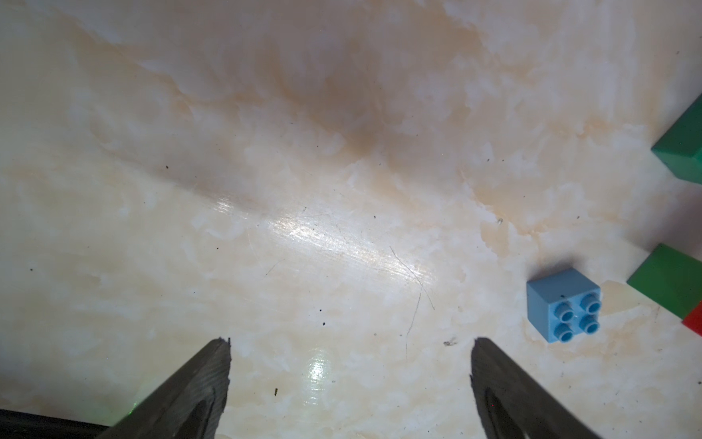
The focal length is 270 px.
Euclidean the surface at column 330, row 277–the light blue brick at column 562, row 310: 5.3 in
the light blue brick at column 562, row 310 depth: 6.3 in
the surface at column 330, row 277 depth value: 6.2 in
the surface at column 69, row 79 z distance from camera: 4.2 in
